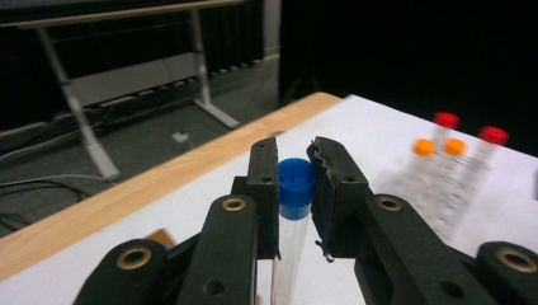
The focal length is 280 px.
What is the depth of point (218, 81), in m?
2.35
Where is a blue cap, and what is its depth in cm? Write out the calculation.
Position in the image: (296, 172)
Edges: (296, 158), (296, 219)
Apparent size = 219 - 158 = 61 px
Real size ≈ 2.1 cm
Distance from the camera = focal length × real size / apparent size = 280 × 2.1 / 61 = 9.6 cm
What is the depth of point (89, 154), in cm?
153.1
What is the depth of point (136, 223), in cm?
36.5
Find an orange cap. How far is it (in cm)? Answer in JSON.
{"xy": [424, 146], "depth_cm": 30.1}
